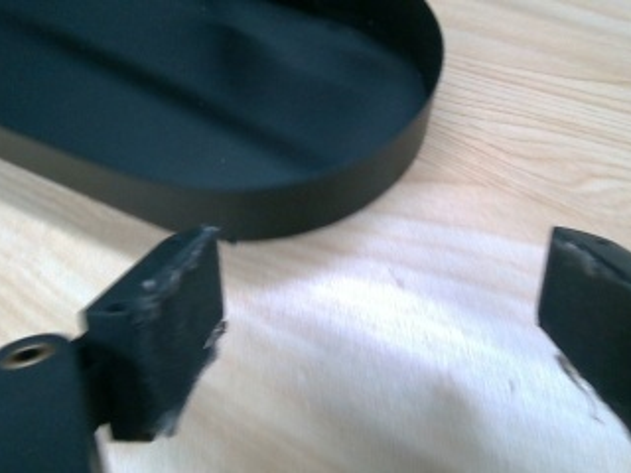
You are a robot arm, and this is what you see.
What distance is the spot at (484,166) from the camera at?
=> 17 cm
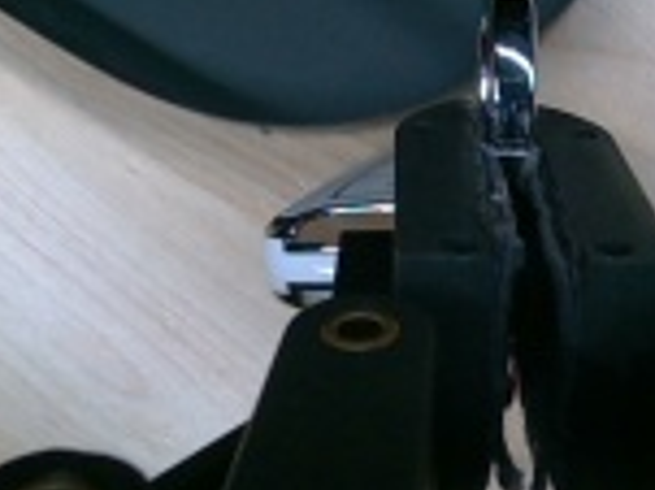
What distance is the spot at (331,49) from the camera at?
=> 22 cm
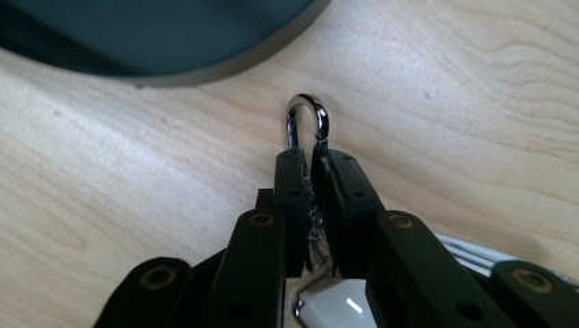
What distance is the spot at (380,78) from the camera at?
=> 11 cm
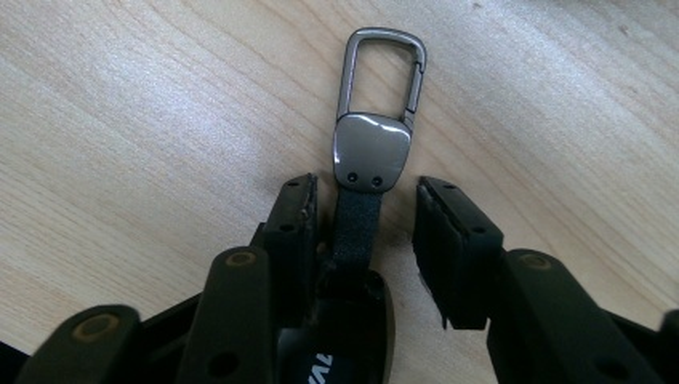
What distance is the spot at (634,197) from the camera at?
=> 11 cm
